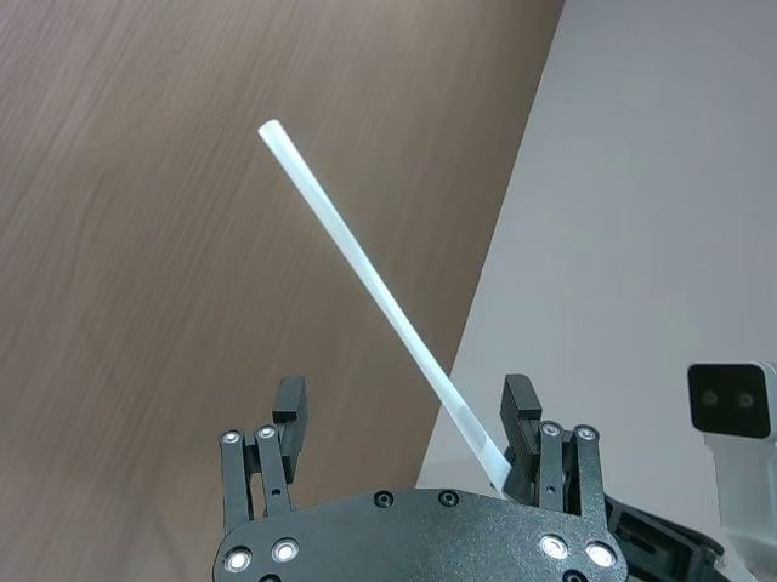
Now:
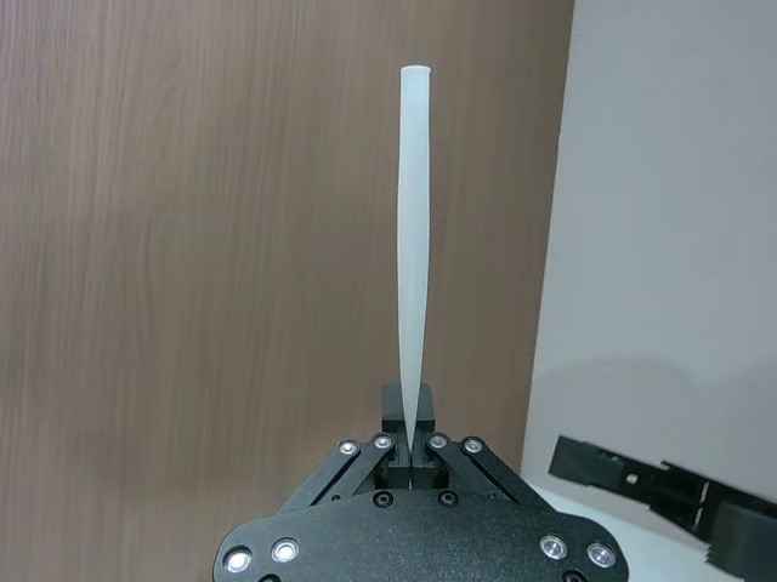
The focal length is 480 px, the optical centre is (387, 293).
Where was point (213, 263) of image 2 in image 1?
[151, 240]
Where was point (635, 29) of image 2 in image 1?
[563, 175]
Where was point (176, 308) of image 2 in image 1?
[99, 270]
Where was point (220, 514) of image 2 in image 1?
[65, 512]
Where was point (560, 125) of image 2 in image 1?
[491, 236]
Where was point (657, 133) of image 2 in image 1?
[568, 261]
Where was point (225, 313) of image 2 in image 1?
[146, 293]
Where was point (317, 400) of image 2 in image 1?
[209, 416]
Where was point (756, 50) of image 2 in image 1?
[649, 215]
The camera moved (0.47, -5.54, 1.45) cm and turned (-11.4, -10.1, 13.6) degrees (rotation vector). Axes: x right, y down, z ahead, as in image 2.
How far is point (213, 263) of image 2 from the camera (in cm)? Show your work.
Same point in image 1: (151, 240)
Lens distortion: small
Without the rotation = (151, 240) rotated by (11.4, 10.1, -13.6) degrees = (226, 194)
Parallax in y = 194 - 263 = -69 px
Pixels from centre = 194 - 293 = -99 px
Depth = (focal length * move down - pixels from centre * move ahead) / parallax = (480 * (-5.54) - (-99) * 1.45) / (-69) = (-2659.2 - (-143.55)) / (-69) = -2515.65 / (-69) = 36.5 cm
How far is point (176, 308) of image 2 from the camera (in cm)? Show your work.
Same point in image 1: (99, 270)
Lens distortion: small
Without the rotation = (99, 270) rotated by (11.4, 10.1, -13.6) degrees = (192, 234)
Parallax in y = 234 - 308 = -74 px
Pixels from centre = 234 - 293 = -59 px
Depth = (focal length * move down - pixels from centre * move ahead) / parallax = (480 * (-5.54) - (-59) * 1.45) / (-74) = (-2659.2 - (-85.55)) / (-74) = -2573.65 / (-74) = 34.8 cm
